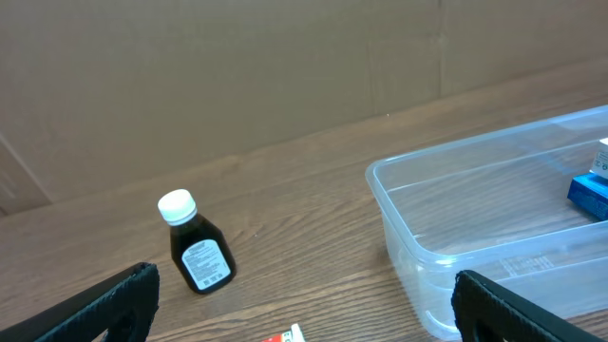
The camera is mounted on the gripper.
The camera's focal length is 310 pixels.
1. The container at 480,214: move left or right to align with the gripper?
left
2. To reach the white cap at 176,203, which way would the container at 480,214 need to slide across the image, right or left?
left
